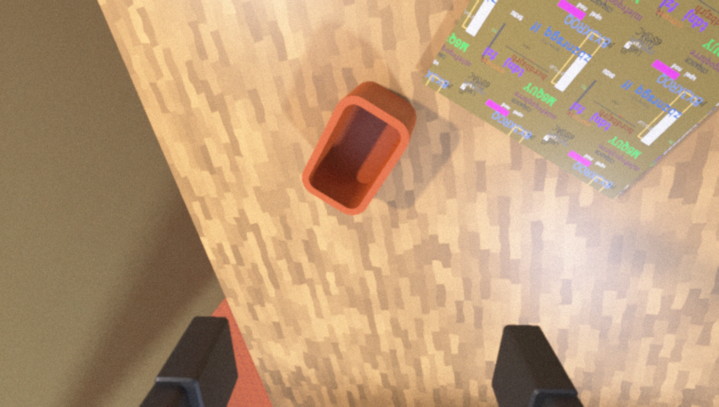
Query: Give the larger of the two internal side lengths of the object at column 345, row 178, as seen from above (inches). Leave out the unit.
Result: 3
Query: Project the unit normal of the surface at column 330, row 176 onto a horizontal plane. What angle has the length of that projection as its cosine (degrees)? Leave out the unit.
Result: 0
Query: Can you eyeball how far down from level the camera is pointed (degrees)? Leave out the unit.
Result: 59
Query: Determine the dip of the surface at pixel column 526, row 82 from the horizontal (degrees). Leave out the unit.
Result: 0
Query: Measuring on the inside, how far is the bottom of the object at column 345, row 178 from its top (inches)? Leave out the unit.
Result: 2
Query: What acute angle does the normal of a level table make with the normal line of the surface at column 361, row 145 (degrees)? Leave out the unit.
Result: 0
